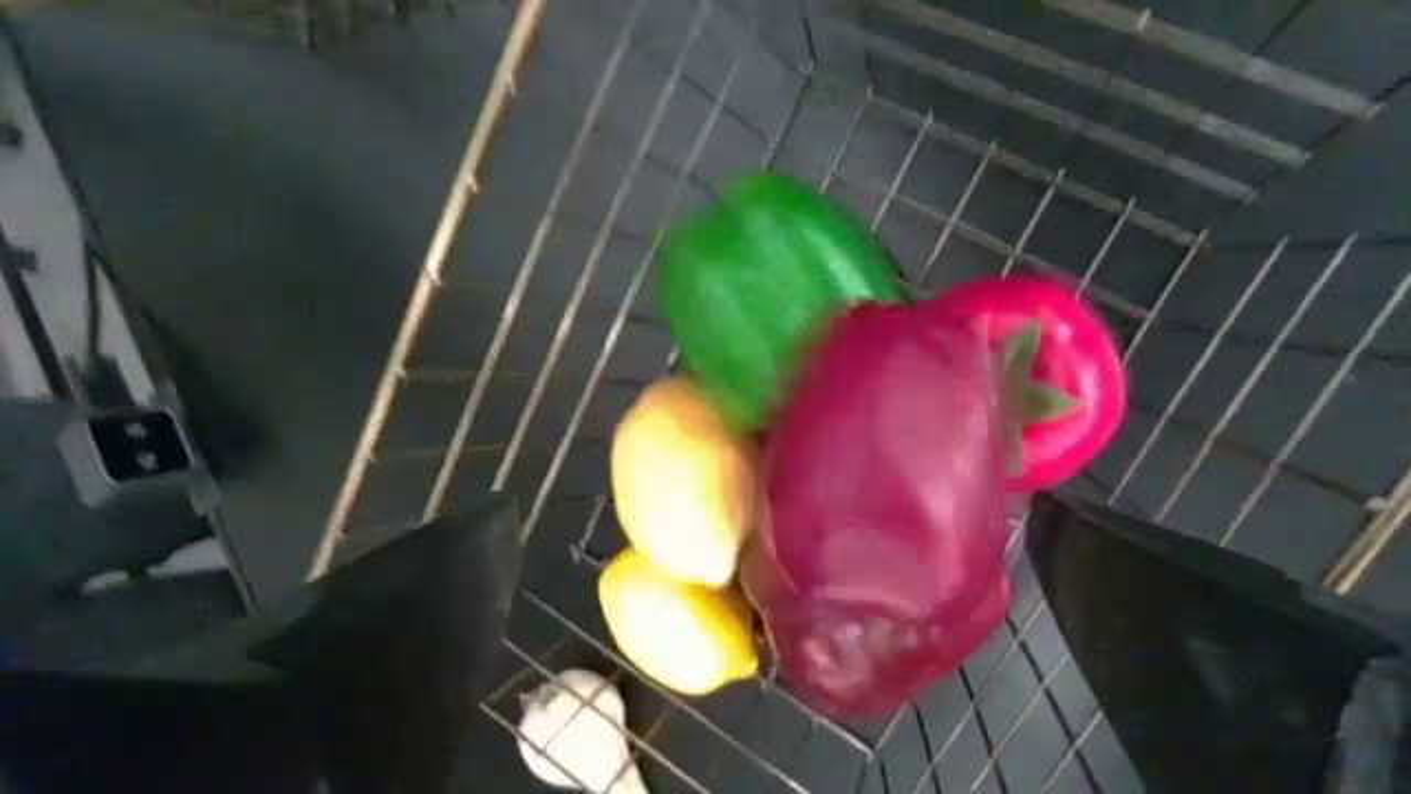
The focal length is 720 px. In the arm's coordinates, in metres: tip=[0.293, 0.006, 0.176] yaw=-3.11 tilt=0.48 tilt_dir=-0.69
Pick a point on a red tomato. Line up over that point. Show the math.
Red tomato: pixel (1070, 376)
Going straight down, the gripper lands at: (866, 460)
Offset right in the picture ≈ 0.048 m
Offset up in the picture ≈ 0.021 m
Picture right, in the arm's axes = (cos(yaw), sin(yaw)) = (cos(-3.11), sin(-3.11)) = (-1.000, -0.032)
Picture up, in the arm's axes = (-sin(yaw), cos(yaw)) = (0.032, -1.000)
Move = offset right × picture right + offset up × picture up = 0.048 × (-1.000, -0.032) + 0.021 × (0.032, -1.000) = (-0.047, -0.023) m
New position = tip + move = (0.293, 0.006) + (-0.047, -0.023) = (0.246, -0.017) m
Distance to move = √((-0.047)² + (-0.023)²) = 0.052 m
Lined up already (within 0.02 m)? 0.052 ≥ 0.02, so no
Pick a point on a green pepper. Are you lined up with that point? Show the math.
Green pepper: pixel (761, 274)
Going straight down, the gripper lands at: (866, 460)
Offset right in the picture ≈ -0.039 m
Offset up in the picture ≈ 0.051 m
Picture right, in the arm's axes = (cos(yaw), sin(yaw)) = (cos(-3.11), sin(-3.11)) = (-1.000, -0.032)
Picture up, in the arm's axes = (-sin(yaw), cos(yaw)) = (0.032, -1.000)
Move = offset right × picture right + offset up × picture up = -0.039 × (-1.000, -0.032) + 0.051 × (0.032, -1.000) = (0.041, -0.050) m
New position = tip + move = (0.293, 0.006) + (0.041, -0.050) = (0.334, -0.044) m
Distance to move = √(0.041² + (-0.050)²) = 0.065 m
Lined up (within 0.02 m)? 0.065 ≥ 0.02, so no
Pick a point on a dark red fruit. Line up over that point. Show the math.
Dark red fruit: pixel (882, 519)
Going straight down, the gripper lands at: (866, 460)
Offset right in the picture ≈ 0.003 m
Offset up in the picture ≈ -0.015 m
Picture right, in the arm's axes = (cos(yaw), sin(yaw)) = (cos(-3.11), sin(-3.11)) = (-1.000, -0.032)
Picture up, in the arm's axes = (-sin(yaw), cos(yaw)) = (0.032, -1.000)
Move = offset right × picture right + offset up × picture up = 0.003 × (-1.000, -0.032) + (-0.015) × (0.032, -1.000) = (-0.003, 0.015) m
New position = tip + move = (0.293, 0.006) + (-0.003, 0.015) = (0.290, 0.021) m
Distance to move = √((-0.003)² + 0.015²) = 0.015 m
Lined up already (within 0.02 m)? 0.015 < 0.02, so yes
